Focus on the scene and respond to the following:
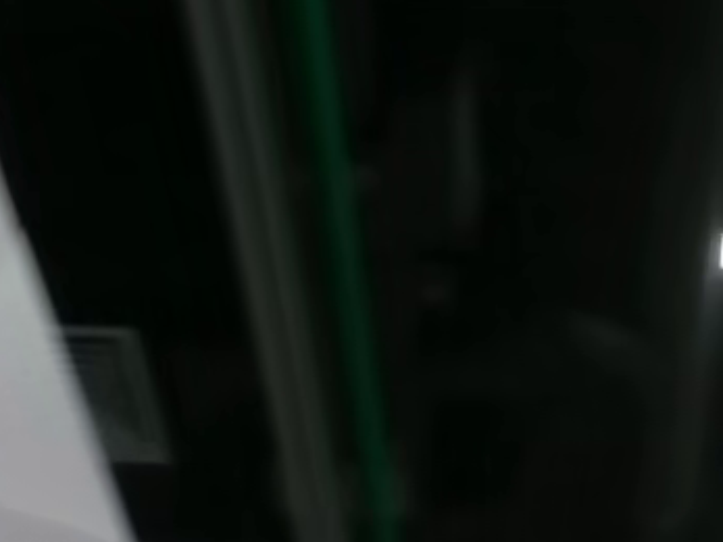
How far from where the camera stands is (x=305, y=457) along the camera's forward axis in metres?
3.94

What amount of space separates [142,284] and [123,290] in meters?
0.07

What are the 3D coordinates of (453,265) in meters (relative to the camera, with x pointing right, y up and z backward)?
(0.258, 0.015, -3.623)

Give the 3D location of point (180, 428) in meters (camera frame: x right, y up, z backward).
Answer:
(-0.605, -0.528, -4.206)

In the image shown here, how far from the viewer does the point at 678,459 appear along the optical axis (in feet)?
13.47

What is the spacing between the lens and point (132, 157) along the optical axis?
10.986ft

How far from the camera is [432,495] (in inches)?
172.63

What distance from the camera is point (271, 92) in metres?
3.17

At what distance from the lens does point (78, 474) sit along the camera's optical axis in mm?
1144

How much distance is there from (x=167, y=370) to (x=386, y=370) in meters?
0.70

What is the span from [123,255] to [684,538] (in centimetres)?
215.5

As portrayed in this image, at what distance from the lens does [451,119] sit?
3.26m

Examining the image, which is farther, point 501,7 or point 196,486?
point 196,486

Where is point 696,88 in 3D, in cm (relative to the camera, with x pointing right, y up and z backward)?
(80.0, 43.8, -314.4)

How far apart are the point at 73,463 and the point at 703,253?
2656 millimetres

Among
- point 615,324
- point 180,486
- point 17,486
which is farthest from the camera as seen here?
point 180,486

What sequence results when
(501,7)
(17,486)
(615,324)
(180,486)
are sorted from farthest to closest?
(180,486) → (615,324) → (501,7) → (17,486)

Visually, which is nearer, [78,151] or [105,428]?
[78,151]

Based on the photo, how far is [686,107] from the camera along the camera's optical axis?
318.6cm

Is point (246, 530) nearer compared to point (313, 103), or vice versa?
point (313, 103)

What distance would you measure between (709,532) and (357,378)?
1.46 m

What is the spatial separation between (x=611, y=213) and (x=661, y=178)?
0.17m

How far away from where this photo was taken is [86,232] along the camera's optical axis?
3580mm
